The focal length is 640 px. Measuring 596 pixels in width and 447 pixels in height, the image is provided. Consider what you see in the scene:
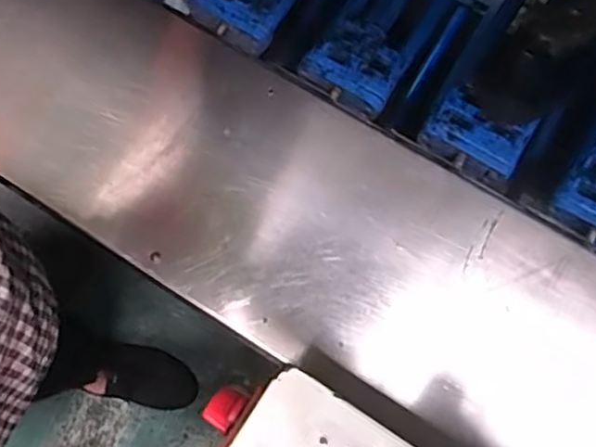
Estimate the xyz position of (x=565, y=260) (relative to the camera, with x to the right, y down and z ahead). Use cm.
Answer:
(23.4, 3.2, 56.6)

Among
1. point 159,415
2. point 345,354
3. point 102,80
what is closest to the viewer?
point 345,354

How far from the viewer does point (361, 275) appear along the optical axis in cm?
56.2

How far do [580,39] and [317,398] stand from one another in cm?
37.3

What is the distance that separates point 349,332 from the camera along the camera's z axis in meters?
0.549

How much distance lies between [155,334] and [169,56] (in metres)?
0.747

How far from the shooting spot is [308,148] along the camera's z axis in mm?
586

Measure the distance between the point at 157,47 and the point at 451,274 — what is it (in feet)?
1.163

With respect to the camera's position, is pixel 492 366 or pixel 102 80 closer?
pixel 492 366

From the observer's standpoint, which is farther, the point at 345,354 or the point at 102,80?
the point at 102,80

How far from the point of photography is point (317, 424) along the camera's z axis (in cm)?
38.2

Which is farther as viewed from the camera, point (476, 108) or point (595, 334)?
point (476, 108)

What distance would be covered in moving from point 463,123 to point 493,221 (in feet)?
0.369

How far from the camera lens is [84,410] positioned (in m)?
1.205

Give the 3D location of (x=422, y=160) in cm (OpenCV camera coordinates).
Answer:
(11.4, -5.8, 59.1)

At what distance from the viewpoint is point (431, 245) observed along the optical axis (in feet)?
1.870

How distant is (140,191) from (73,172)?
68mm

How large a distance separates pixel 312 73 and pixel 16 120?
0.974ft

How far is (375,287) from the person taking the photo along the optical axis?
560mm

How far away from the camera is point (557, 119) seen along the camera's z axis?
0.813 meters

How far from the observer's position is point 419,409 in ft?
1.747

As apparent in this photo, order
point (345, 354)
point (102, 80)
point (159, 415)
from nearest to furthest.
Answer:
point (345, 354), point (102, 80), point (159, 415)

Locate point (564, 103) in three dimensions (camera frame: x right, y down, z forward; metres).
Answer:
(0.328, -0.148, 0.800)
